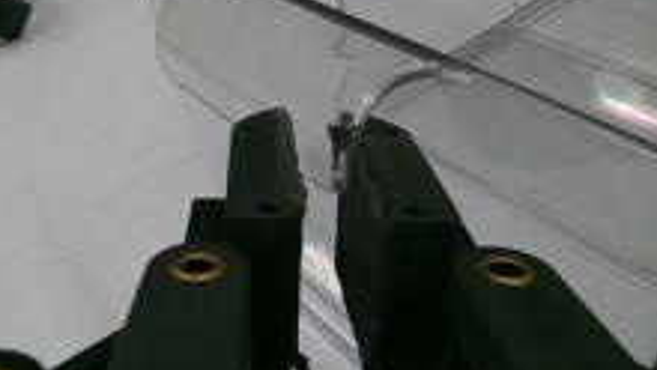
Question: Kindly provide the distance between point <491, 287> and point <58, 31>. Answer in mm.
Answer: roughly 347 mm

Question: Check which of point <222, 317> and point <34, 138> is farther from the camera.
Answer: Farther: point <34, 138>

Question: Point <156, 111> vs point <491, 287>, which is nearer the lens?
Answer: Going with point <491, 287>.

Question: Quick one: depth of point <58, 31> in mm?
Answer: Around 357 mm.

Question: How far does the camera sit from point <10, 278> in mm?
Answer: It's about 218 mm away.

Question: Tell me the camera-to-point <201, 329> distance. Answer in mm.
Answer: 63 mm from the camera.

